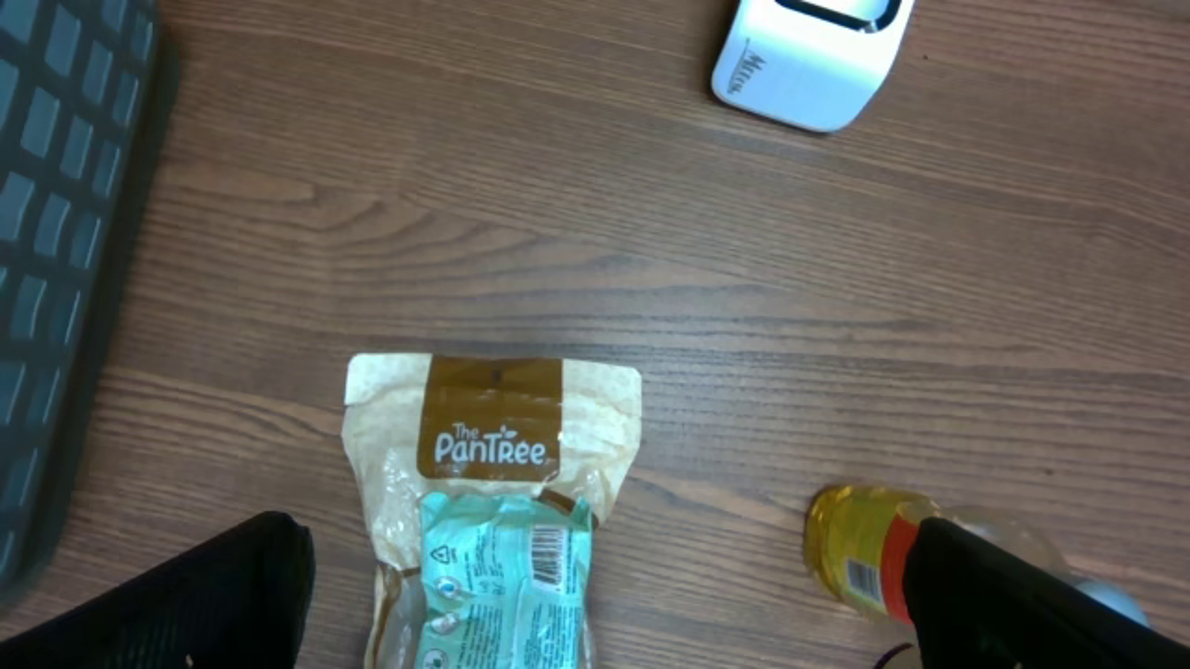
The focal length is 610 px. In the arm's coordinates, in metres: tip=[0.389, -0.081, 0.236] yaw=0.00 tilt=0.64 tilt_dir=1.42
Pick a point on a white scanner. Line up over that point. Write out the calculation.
White scanner: pixel (807, 56)
Going straight down, the gripper lands at: (547, 476)
Error right in the picture ~ 0.133 m
Error up in the picture ~ 0.223 m
Picture right, in the arm's axes = (cos(yaw), sin(yaw)) = (cos(0.00), sin(0.00)) = (1.000, 0.000)
Picture up, in the arm's axes = (-sin(yaw), cos(yaw)) = (0.000, 1.000)
Move = error right * picture right + error up * picture up = 0.133 * (1.000, 0.000) + 0.223 * (0.000, 1.000) = (0.133, 0.223) m
Goal = tip + move = (0.389, -0.081) + (0.133, 0.223) = (0.522, 0.142) m
Distance to move = sqrt(0.133**2 + 0.223**2) = 0.260 m
Already lined up (within 0.02 m)? 0.260 >= 0.02, so no
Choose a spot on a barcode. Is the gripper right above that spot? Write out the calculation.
Barcode: pixel (547, 539)
Going straight down, the gripper lands at: (547, 476)
Error right in the picture ~ 0.000 m
Error up in the picture ~ -0.027 m
Picture right, in the arm's axes = (cos(yaw), sin(yaw)) = (cos(0.00), sin(0.00)) = (1.000, 0.000)
Picture up, in the arm's axes = (-sin(yaw), cos(yaw)) = (0.000, 1.000)
Move = error right * picture right + error up * picture up = 0.000 * (1.000, 0.000) + (-0.027) * (0.000, 1.000) = (0.000, -0.027) m
Goal = tip + move = (0.389, -0.081) + (0.000, -0.027) = (0.389, -0.108) m
Distance to move = sqrt(0.000**2 + (-0.027)**2) = 0.027 m
Lined up (within 0.02 m)? 0.027 >= 0.02, so no
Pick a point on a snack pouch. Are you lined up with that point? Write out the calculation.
Snack pouch: pixel (493, 443)
Going straight down, the gripper lands at: (547, 476)
Error right in the picture ~ -0.026 m
Error up in the picture ~ 0.016 m
Picture right, in the arm's axes = (cos(yaw), sin(yaw)) = (cos(0.00), sin(0.00)) = (1.000, 0.000)
Picture up, in the arm's axes = (-sin(yaw), cos(yaw)) = (0.000, 1.000)
Move = error right * picture right + error up * picture up = -0.026 * (1.000, 0.000) + 0.016 * (0.000, 1.000) = (-0.026, 0.016) m
Goal = tip + move = (0.389, -0.081) + (-0.026, 0.016) = (0.363, -0.065) m
Distance to move = sqrt((-0.026)**2 + 0.016**2) = 0.031 m
Lined up (within 0.02 m)? 0.031 >= 0.02, so no
